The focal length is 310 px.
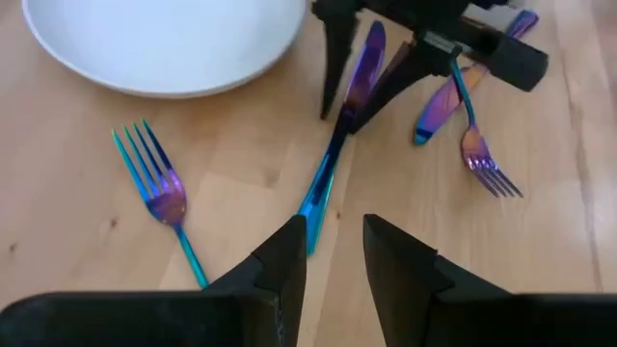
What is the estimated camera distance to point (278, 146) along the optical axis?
22.6 cm

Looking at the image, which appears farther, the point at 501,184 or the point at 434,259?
the point at 501,184

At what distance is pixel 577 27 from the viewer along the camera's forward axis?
33.6 centimetres

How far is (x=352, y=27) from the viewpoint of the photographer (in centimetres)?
19.9

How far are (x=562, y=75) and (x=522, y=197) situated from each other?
15.4 centimetres

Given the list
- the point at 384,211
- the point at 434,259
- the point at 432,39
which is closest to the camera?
the point at 434,259

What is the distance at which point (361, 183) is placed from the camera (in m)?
0.224

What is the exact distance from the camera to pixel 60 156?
0.656ft

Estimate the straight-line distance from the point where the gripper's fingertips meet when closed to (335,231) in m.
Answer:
0.100

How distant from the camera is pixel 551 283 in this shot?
21.7 centimetres

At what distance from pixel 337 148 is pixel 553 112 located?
211 millimetres

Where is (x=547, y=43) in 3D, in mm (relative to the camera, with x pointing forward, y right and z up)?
(317, 243, 136)

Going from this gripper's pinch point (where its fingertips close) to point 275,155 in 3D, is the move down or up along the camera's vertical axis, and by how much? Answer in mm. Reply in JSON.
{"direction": "up", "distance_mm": 34}

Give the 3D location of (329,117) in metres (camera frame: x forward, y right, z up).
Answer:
(0.242, 0.014, 0.046)

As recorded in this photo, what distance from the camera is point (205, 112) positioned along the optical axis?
0.228 m

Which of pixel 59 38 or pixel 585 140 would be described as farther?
pixel 585 140

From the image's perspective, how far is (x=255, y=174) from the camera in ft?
0.706

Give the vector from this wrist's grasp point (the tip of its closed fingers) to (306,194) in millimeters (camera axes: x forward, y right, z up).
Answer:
(106, -14, 7)

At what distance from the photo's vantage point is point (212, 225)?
0.198 metres

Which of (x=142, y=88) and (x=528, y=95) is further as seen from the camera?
(x=528, y=95)

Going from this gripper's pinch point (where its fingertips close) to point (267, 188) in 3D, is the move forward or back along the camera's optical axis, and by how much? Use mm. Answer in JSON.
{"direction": "forward", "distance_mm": 103}

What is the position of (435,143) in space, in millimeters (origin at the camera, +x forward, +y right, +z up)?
(248, 99, 27)

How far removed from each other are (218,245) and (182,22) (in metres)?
0.184

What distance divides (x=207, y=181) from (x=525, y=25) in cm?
34.9

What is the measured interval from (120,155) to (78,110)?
0.155 ft

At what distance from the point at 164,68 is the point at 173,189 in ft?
0.304

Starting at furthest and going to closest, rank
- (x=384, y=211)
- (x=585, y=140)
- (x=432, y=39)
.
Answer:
(x=585, y=140) → (x=384, y=211) → (x=432, y=39)
